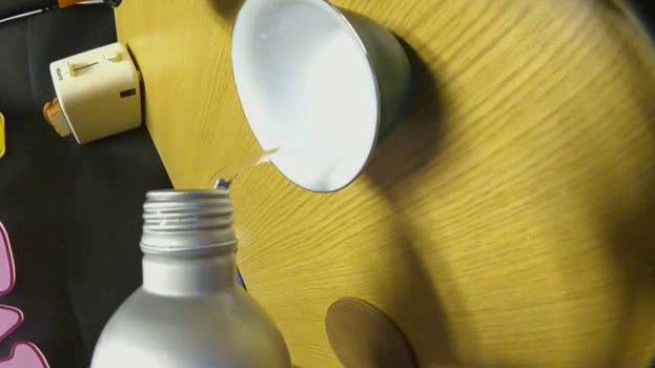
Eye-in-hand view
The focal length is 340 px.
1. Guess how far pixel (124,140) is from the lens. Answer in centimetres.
It's 55.3 cm away.
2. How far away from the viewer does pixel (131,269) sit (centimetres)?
44.0 cm or so.
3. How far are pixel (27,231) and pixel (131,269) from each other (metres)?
~0.198 m
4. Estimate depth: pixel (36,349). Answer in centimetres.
Roughly 28.2 cm from the viewpoint.
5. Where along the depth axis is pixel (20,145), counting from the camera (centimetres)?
I'd estimate 42.7 cm.
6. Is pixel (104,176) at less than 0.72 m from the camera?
Yep.
